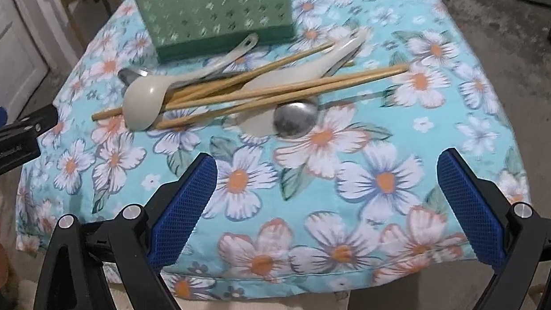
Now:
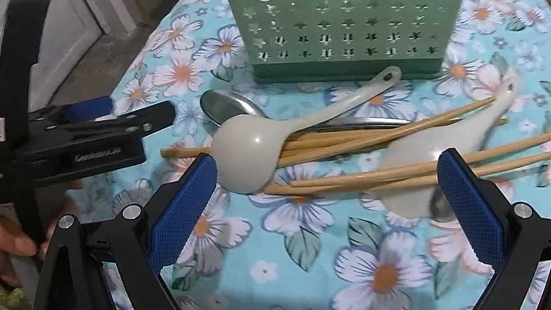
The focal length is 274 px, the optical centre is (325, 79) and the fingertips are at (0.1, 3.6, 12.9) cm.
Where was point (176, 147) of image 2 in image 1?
[102, 111]
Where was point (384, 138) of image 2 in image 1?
[236, 80]
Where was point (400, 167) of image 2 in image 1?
[242, 95]
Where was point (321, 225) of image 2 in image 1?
[191, 144]
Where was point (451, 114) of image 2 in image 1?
[287, 59]
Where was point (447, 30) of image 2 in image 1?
[287, 0]
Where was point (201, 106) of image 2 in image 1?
[121, 83]
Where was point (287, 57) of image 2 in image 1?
[177, 39]
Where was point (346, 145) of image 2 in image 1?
[211, 88]
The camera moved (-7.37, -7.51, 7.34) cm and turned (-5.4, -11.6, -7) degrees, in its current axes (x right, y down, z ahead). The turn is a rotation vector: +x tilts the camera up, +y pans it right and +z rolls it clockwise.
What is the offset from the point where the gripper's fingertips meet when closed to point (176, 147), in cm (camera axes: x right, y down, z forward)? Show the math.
Same point in image 1: (102, 111)
Lens distortion: too large to triangulate
Estimated depth ≈ 21.2 cm
Right of the camera ≈ -13.2 cm
Down from the camera ≈ 6.1 cm
Offset = (right, down, depth) - fingertips = (-13.2, 6.1, 21.2) - (0.1, 3.6, 12.9) = (-13.3, 2.5, 8.3) cm
Between the fingers? no
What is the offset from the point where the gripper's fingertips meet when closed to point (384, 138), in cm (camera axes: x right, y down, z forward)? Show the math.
Same point in image 1: (236, 80)
Lens distortion: small
With the camera's turn undone = (236, 80) rotated by (5.4, 11.6, 7) degrees = (296, 47)
Parallax in y = 47 - 138 = -91 px
Pixels from centre = 47 - 79 = -32 px
Depth = (focal length * move down - pixels from centre * move ahead) / parallax = (274 * (-7.51) - (-32) * 7.34) / (-91) = (-2057.74 - (-234.88)) / (-91) = -1822.86 / (-91) = 20.0 cm
Right of the camera ≈ 4.5 cm
Down from the camera ≈ 4.5 cm
Offset = (right, down, depth) - fingertips = (4.5, 4.5, 20.0) - (0.1, 3.6, 12.9) = (4.4, 0.9, 7.1) cm
Between the fingers? no
